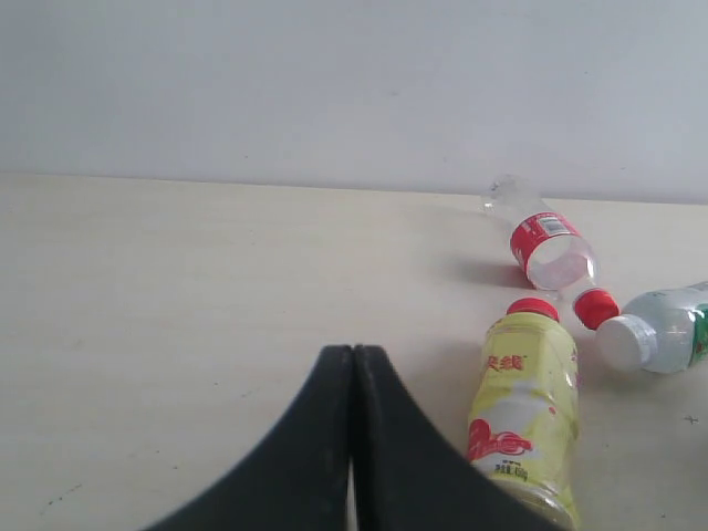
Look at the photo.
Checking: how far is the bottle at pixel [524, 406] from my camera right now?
31.1 cm

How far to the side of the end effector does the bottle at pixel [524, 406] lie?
Right 9.6 cm

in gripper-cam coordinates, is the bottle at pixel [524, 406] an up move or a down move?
Down

